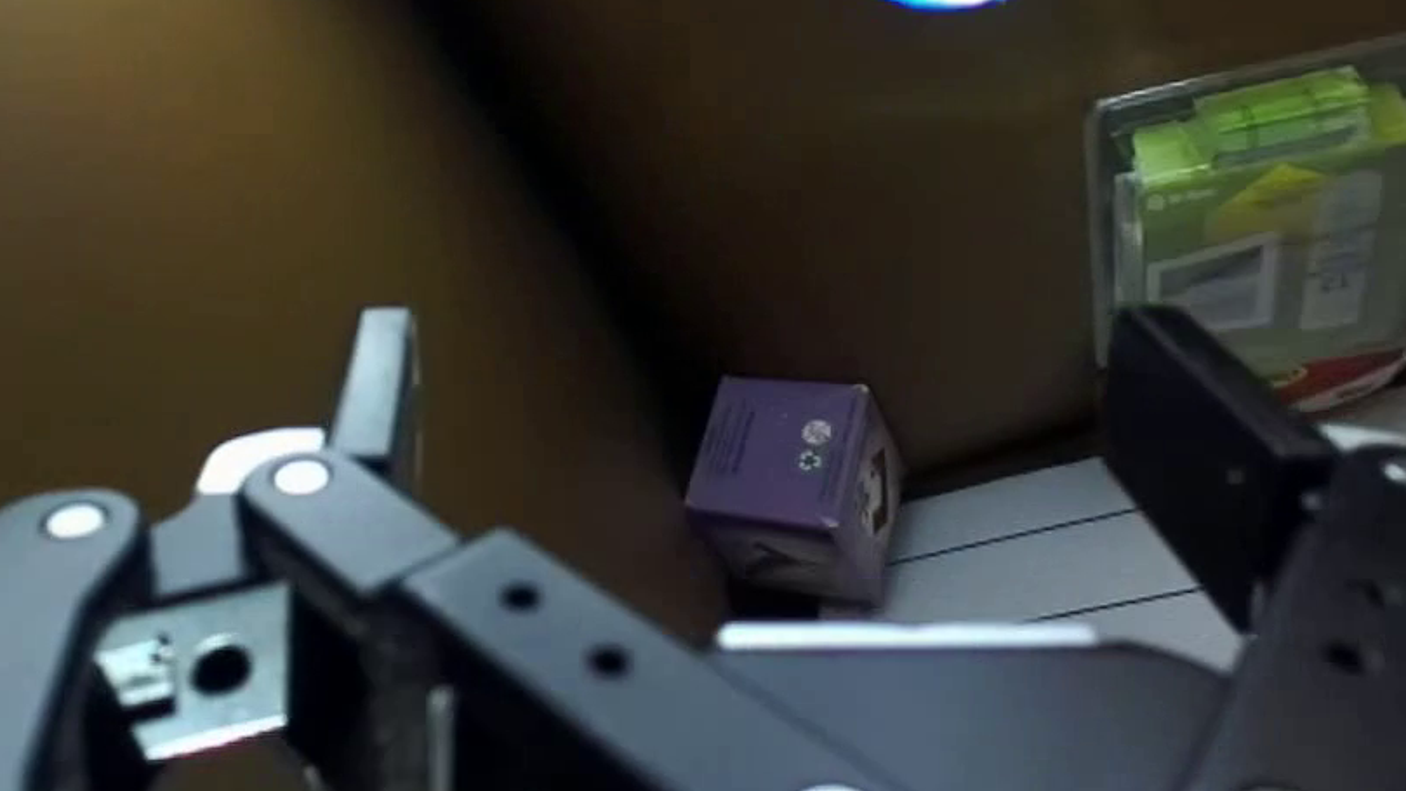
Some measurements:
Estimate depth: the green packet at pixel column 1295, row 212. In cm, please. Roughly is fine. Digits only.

36

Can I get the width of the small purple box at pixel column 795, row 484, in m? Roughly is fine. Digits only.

0.08

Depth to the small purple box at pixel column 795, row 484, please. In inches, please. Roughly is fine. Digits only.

18

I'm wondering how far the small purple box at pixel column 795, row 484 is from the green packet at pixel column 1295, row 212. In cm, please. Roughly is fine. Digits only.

19

